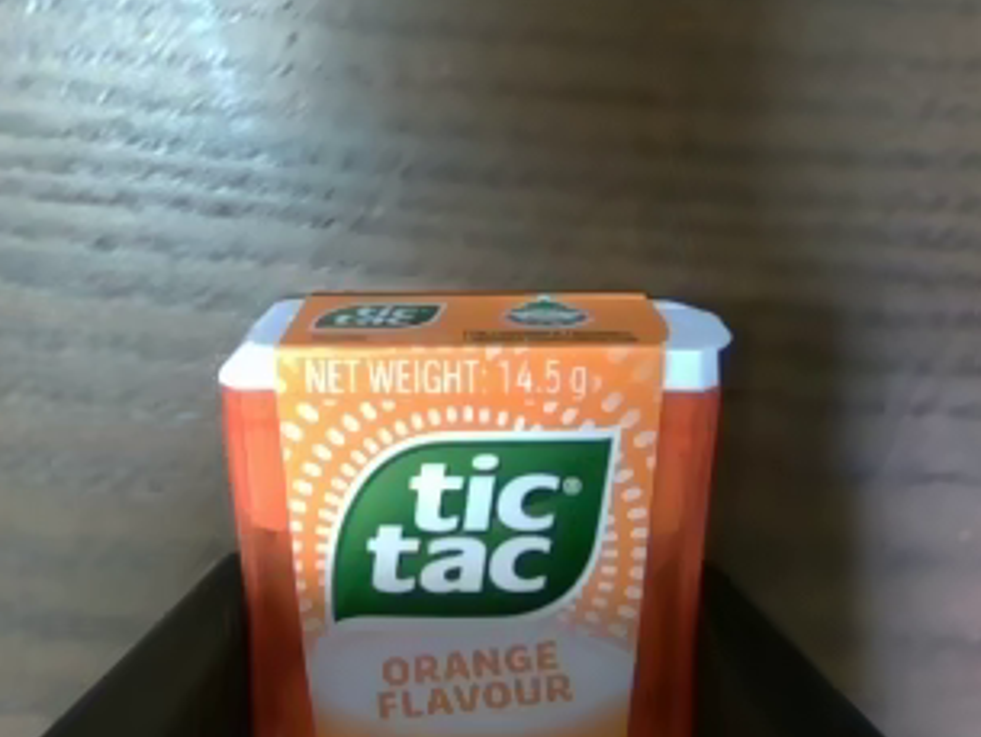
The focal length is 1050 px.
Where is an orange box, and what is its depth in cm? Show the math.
Pixel: (467, 429)
Edge pixels: (242, 555), (702, 555)
Apparent size = 702 − 242 = 460 px
Physical size ≈ 3.3 cm
Depth = focal length × physical size ÷ apparent size = 1050 × 3.3 ÷ 460 = 7.5 cm
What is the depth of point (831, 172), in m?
0.090
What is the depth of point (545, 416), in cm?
7.2
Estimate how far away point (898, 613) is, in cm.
9.7
